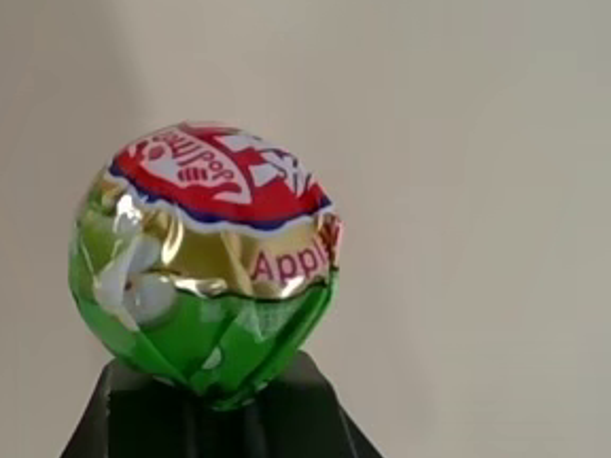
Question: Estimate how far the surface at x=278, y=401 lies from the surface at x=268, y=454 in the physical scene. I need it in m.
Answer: roughly 0.007 m

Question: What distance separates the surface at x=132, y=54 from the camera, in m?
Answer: Looks like 0.138 m.

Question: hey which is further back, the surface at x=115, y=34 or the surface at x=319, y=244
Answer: Farther: the surface at x=115, y=34

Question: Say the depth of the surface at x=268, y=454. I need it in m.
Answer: Its depth is about 0.069 m.

